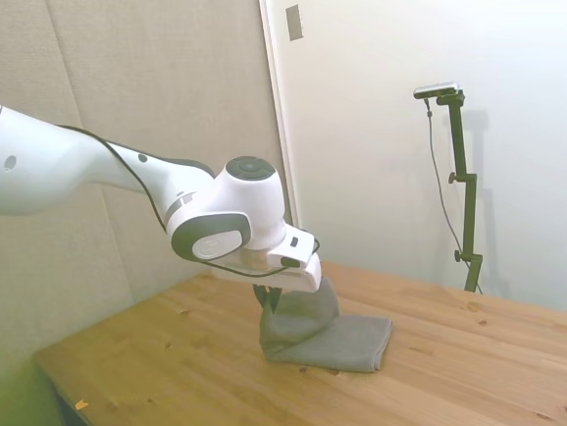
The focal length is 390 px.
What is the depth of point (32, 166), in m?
0.379
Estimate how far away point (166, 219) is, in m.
0.550
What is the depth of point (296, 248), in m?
0.626
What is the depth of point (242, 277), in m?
0.696
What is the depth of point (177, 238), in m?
0.520
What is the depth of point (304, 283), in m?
0.671
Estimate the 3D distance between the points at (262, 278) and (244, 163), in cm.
23.4
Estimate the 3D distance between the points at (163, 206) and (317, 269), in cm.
26.7
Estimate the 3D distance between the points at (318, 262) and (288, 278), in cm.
5.9
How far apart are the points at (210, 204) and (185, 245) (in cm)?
6.4
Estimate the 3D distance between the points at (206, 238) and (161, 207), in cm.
11.0
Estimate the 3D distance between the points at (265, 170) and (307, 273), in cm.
19.8
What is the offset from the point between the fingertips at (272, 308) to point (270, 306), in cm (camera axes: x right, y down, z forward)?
-0.3, -0.6, -0.8
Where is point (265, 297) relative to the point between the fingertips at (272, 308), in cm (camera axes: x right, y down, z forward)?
-0.9, -3.1, -3.9
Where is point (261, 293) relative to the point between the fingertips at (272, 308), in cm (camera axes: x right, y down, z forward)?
-1.6, -4.0, -4.4
